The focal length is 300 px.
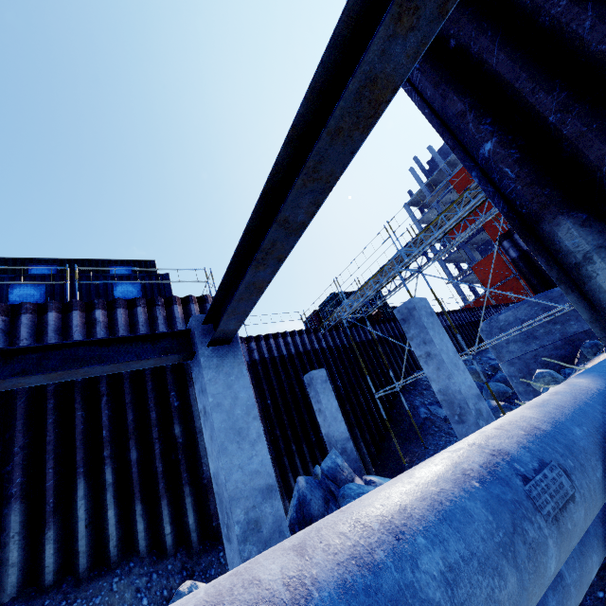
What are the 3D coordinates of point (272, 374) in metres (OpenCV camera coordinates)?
(-1.44, 3.34, 14.15)

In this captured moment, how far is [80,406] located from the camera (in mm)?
7039

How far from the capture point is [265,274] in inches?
121

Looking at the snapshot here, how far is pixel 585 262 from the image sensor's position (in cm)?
263

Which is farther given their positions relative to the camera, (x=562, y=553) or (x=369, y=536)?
(x=562, y=553)

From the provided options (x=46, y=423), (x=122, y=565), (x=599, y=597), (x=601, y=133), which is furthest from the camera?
(x=46, y=423)

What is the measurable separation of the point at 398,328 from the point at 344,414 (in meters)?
7.75

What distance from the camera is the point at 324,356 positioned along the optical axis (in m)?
16.2

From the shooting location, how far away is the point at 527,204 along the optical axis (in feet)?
9.80

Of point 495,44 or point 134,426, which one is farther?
point 134,426

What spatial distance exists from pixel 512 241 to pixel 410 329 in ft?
33.2

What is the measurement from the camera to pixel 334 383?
15625 millimetres

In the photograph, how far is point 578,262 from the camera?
2.69 m

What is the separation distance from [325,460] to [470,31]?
8.39 meters

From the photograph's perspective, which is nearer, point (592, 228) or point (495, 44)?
point (592, 228)

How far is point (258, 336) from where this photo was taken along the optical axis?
14.9 meters

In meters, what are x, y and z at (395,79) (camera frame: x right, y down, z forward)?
(0.52, -1.27, 1.71)

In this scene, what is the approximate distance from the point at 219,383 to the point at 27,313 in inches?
264

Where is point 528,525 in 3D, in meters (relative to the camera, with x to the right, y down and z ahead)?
(1.01, 0.99, 1.35)

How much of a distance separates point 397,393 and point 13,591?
15.9 meters

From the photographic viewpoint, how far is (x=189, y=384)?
839 centimetres

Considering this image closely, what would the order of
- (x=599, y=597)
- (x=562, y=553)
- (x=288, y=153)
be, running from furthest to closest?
(x=599, y=597) > (x=288, y=153) > (x=562, y=553)

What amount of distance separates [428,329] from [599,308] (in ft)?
13.9
